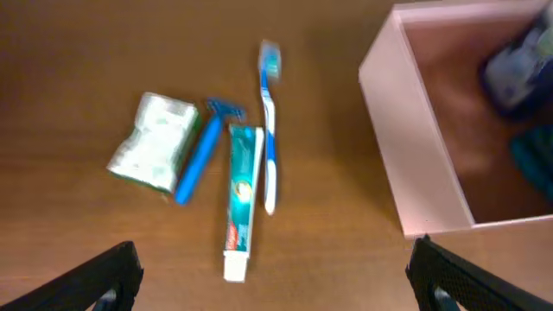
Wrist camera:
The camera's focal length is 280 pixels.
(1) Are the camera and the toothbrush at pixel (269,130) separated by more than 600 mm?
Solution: No.
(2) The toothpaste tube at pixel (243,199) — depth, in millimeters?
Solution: Roughly 254 mm.
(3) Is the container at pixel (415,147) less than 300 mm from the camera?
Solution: Yes.
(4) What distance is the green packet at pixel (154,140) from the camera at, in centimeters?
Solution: Looks like 25.3 cm.
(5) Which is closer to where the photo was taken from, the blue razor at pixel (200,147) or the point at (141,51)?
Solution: Looks like the blue razor at pixel (200,147).
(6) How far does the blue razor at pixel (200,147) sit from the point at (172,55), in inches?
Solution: Close to 5.1 in.
